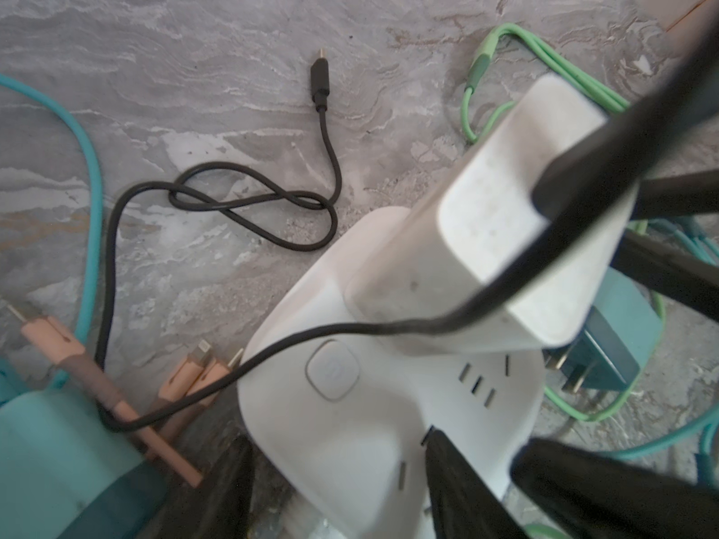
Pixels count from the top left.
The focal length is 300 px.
1. which of point (x=687, y=192) and point (x=13, y=415) does the camera see from farther away
point (x=687, y=192)
2. Depth estimate for point (x=51, y=135), please. Roughly is fine.
109 millimeters
3. Of point (x=206, y=423) and point (x=371, y=83), which one is farther from the camera?
point (x=371, y=83)
4. Let me know the depth of point (x=145, y=264). Roughly is fine.
109 millimeters
5. Depth to point (x=76, y=298), please. Roughly is fine.
99 millimeters
6. Estimate the true distance between point (x=145, y=264) and point (x=371, y=83). Roughly is fine.
141 millimeters
